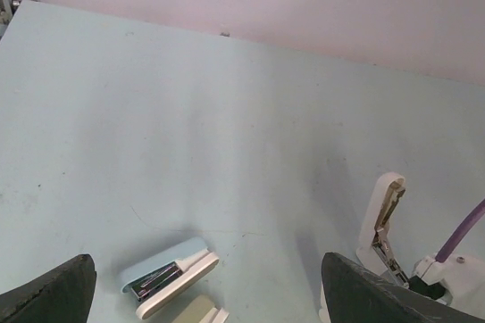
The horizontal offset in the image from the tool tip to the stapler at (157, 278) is 5 cm left.
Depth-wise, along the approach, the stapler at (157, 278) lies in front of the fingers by 12 cm.
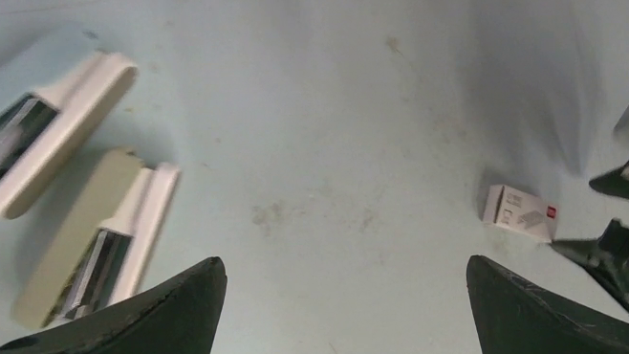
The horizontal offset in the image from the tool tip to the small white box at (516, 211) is 13 cm right.
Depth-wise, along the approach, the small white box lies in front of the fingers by 11 cm.
